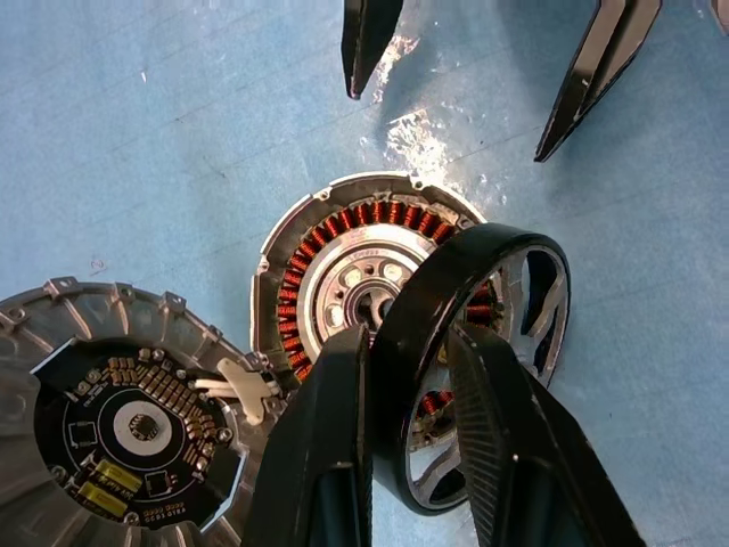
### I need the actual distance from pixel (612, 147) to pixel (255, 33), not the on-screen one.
Around 17.0 cm, point to point.

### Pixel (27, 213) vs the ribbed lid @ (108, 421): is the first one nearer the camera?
no

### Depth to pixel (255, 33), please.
Estimated at 21.6 cm.

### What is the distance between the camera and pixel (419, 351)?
9.3 cm, roughly.

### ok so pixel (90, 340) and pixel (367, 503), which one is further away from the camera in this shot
Pixel (90, 340) is deeper.

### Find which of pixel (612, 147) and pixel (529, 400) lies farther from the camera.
I'd go with pixel (612, 147).

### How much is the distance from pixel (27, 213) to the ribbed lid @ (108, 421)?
Somewhere around 20.3 cm.

